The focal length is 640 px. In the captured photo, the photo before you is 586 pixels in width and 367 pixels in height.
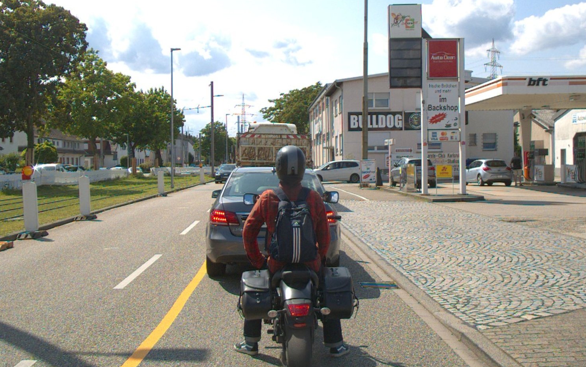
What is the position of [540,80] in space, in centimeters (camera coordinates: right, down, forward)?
(1105, -439, 2851)

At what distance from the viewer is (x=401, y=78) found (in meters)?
25.6

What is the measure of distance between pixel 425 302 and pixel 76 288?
13.8ft

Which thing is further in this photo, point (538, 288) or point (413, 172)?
point (413, 172)

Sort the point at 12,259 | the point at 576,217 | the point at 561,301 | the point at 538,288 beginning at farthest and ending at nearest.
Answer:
the point at 576,217, the point at 12,259, the point at 538,288, the point at 561,301

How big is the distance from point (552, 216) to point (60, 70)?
3644cm

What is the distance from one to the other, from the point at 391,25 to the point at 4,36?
24625mm

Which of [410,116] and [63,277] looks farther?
[410,116]

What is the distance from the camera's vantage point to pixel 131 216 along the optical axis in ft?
62.8

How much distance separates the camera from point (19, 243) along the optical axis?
13361mm

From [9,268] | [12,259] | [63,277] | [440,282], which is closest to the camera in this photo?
[440,282]

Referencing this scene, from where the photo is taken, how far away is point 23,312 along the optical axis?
677 cm

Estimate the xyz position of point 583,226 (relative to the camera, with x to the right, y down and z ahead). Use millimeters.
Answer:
(6285, 888, 13914)

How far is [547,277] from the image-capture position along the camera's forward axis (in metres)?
8.22

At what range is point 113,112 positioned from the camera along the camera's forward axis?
57.8m

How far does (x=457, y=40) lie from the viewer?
84.1ft

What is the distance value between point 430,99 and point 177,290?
19634 mm

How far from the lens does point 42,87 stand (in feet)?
135

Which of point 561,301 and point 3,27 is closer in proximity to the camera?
point 561,301

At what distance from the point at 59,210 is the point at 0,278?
1355 centimetres

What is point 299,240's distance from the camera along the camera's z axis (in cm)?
457

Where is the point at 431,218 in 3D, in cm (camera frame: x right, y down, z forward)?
(358, 87, 1664)

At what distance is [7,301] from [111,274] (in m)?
1.84
